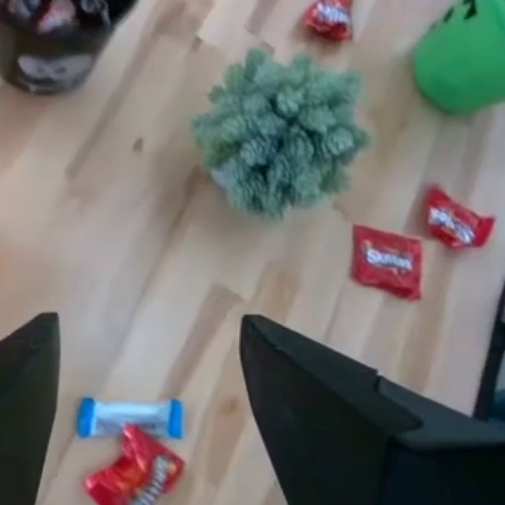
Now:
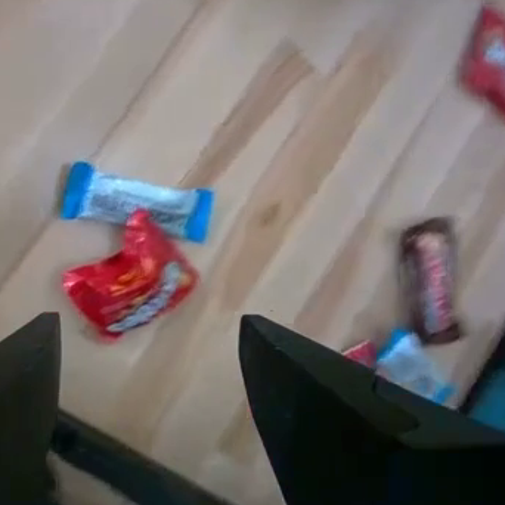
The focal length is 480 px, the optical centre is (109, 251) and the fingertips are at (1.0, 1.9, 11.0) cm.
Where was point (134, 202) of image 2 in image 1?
[125, 419]
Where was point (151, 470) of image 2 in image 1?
out of view
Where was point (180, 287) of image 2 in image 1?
[170, 474]
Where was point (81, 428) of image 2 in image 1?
out of view
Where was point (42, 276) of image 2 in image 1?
[70, 483]
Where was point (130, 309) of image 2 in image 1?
[135, 497]
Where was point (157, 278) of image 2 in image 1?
[150, 471]
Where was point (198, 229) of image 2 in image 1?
[176, 429]
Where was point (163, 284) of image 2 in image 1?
[155, 474]
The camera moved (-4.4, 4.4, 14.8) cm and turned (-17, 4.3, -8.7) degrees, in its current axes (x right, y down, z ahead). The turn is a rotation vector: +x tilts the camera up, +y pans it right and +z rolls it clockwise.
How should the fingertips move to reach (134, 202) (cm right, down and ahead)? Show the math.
In image 1: (125, 419)
Lens distortion: small
Without the rotation = (125, 419) rotated by (17, -4.3, 8.7) degrees = (75, 269)
Shift in y = 269 − 202 = 67 px
Pixels from centre = 269 − 251 = 18 px
Depth = (focal length × move down − pixels from centre × move ahead) ÷ shift = (480 × 4.4 − 18 × 14.8) ÷ 67 = (2112 − 266.4) ÷ 67 = 1845.6 ÷ 67 = 27.5 cm
Right of the camera = (x − centre x) × depth ÷ focal length = (134 − 109) × 27.5 ÷ 480 = 1.4 cm
Down from the camera = (y − centre y) × depth ÷ focal length = (202 − 251) × 27.5 ÷ 480 = -2.8 cm
Offset = (right, down, depth) − fingertips = (1.4, -2.8, 27.5) − (1.0, 1.9, 11.0) = (0.4, -4.7, 16.5) cm
Would closing now pinch that exact spot? no
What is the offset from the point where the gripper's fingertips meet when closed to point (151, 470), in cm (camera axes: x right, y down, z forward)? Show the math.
In image 1: out of view, so can't triangulate
Depth by eye ≈ 30.3 cm
Right of the camera = (x − centre x) × depth ÷ focal length = (151 − 109) × 30.3 ÷ 480 = 2.7 cm
Down from the camera = (y − centre y) × depth ÷ focal length = (470 − 251) × 30.3 ÷ 480 = 13.8 cm
Offset = (right, down, depth) − fingertips = (2.7, 13.8, 30.3) − (1.0, 1.9, 11.0) = (1.7, 11.9, 19.3) cm
Would closing now pinch that exact spot? no
